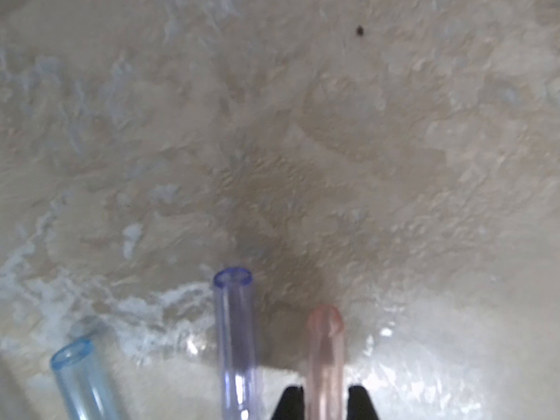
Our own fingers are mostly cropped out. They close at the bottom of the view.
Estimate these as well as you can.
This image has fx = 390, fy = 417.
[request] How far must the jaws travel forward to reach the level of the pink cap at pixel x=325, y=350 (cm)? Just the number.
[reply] 1.0
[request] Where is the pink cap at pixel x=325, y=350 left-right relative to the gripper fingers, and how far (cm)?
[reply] left by 0.1
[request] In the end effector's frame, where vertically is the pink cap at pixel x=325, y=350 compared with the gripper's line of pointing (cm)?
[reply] up by 0.7
